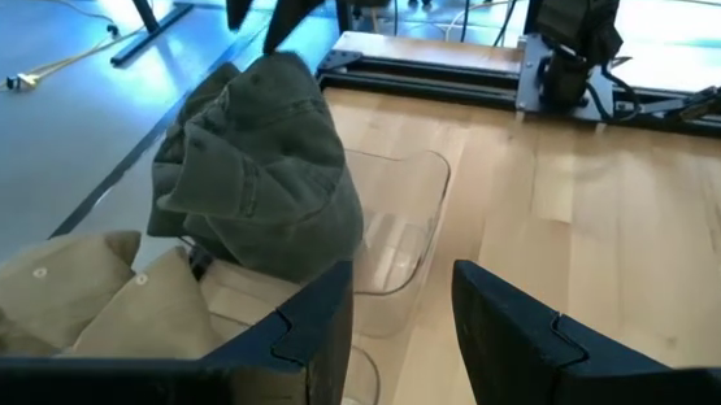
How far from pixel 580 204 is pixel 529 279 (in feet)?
0.424

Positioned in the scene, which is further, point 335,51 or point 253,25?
point 253,25

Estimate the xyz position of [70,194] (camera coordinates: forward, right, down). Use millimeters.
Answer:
(1844, -1271, -37)

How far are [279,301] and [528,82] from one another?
470mm

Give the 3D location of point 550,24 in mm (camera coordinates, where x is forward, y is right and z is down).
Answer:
(514, 234, -220)

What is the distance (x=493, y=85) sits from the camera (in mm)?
647

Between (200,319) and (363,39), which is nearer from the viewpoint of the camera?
(200,319)

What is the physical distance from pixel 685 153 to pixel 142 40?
2989 mm

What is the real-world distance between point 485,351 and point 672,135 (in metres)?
0.624

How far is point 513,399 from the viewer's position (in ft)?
0.246

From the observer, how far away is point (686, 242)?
0.448m

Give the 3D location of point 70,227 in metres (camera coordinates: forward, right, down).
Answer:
(1.709, -1.180, 0.104)

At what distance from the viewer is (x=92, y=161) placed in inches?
77.88

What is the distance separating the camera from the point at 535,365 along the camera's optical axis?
0.213 ft

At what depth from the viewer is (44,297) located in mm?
299

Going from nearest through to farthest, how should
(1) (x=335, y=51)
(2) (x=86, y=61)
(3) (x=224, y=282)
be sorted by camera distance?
(3) (x=224, y=282), (1) (x=335, y=51), (2) (x=86, y=61)

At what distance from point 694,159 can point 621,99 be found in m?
0.123

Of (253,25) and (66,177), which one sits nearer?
(66,177)

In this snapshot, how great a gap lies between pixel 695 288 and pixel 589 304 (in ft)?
0.360

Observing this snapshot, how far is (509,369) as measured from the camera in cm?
7.6

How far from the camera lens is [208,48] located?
2608mm

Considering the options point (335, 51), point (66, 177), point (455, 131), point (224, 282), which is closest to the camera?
point (224, 282)

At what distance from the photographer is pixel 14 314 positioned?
0.957ft
